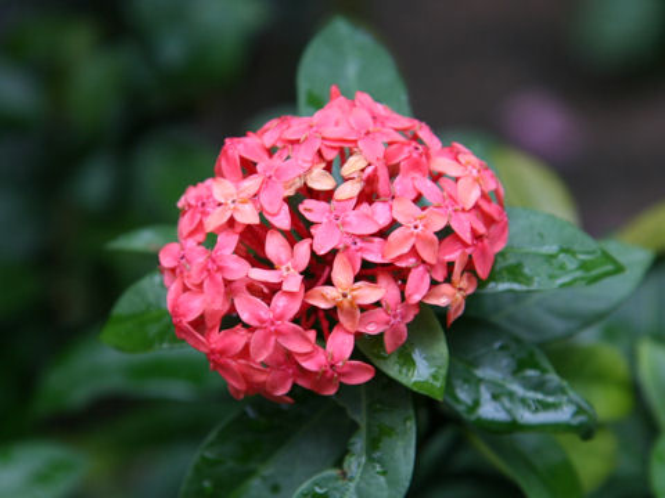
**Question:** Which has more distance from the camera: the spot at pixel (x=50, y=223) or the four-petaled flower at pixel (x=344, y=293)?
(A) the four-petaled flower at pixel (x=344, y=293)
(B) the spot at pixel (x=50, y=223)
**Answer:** (B) the spot at pixel (x=50, y=223)

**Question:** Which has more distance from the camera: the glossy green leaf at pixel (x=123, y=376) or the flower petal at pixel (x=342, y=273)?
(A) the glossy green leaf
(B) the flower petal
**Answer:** (A) the glossy green leaf

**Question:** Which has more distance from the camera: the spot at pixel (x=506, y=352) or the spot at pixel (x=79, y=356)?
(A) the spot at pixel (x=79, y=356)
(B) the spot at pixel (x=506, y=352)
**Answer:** (A) the spot at pixel (x=79, y=356)

